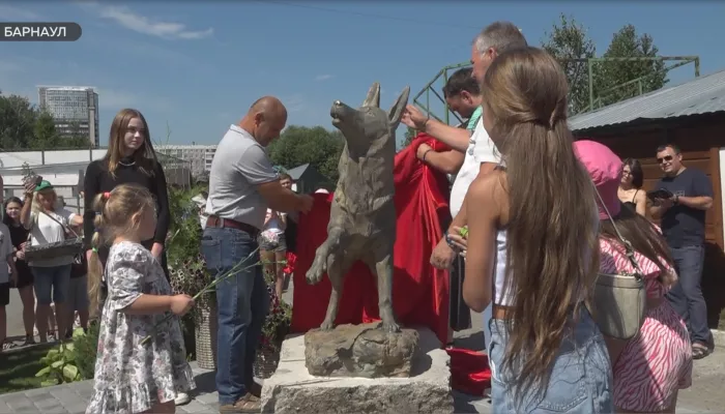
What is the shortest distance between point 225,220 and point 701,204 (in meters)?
4.43

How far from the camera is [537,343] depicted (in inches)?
67.9

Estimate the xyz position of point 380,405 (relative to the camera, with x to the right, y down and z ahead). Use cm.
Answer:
(10, 110, 366)

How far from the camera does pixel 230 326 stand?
13.3 ft

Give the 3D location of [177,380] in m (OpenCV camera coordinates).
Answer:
(-0.91, 0.85, 3.26)

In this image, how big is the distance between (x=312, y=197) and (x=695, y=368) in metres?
3.80

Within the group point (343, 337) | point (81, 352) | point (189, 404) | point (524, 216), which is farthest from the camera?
point (81, 352)

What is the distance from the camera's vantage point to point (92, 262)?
466 centimetres

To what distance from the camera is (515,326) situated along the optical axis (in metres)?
1.76

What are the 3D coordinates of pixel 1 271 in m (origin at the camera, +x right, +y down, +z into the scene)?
(-3.73, 0.67, 6.86)

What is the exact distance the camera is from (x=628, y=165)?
6.57 meters

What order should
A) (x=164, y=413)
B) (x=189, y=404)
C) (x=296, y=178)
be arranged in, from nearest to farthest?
(x=164, y=413)
(x=189, y=404)
(x=296, y=178)

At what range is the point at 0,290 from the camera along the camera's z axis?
691 cm

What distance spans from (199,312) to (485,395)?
245 cm

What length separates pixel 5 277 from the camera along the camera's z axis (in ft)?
22.6

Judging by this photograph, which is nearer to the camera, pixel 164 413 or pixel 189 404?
pixel 164 413

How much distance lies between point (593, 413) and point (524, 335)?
27 centimetres

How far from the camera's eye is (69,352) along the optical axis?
5.74 metres

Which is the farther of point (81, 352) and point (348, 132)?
point (81, 352)

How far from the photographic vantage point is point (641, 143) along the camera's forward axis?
28.2 ft

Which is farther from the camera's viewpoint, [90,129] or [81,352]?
[90,129]

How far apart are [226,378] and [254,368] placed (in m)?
1.02

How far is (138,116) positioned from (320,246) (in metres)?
1.54
